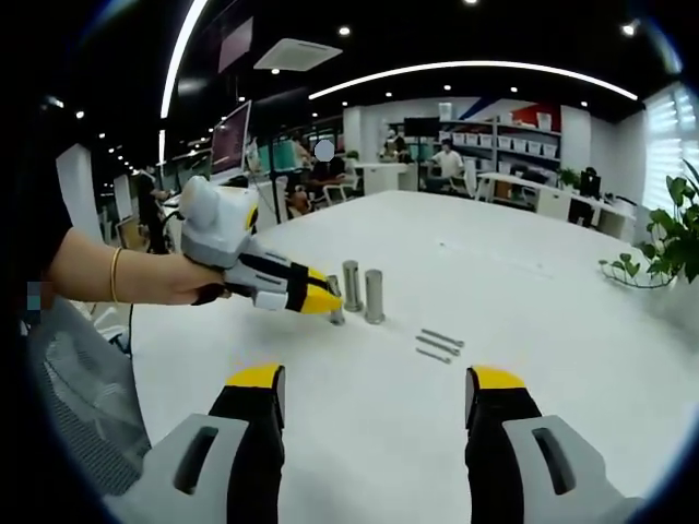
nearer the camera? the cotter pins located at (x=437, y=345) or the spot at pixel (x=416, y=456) spot at pixel (x=416, y=456)
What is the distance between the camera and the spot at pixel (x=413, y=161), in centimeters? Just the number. 399.7
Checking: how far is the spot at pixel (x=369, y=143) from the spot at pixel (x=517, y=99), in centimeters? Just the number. 411.9
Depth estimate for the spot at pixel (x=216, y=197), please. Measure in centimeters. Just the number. 15.9
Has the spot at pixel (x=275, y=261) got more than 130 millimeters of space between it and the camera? Yes.
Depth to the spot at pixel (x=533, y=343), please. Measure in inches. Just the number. 8.3
